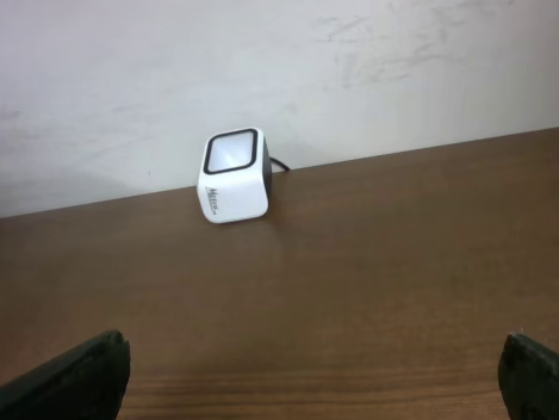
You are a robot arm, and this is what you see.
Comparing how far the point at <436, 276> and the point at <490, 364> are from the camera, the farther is the point at <436, 276>.
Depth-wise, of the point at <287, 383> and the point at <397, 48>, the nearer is the point at <287, 383>.
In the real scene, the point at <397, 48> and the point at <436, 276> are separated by 34.4 cm, point to point.
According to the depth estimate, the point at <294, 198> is 54.6 cm from the camera.
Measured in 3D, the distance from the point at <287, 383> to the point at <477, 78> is 49.0 cm.
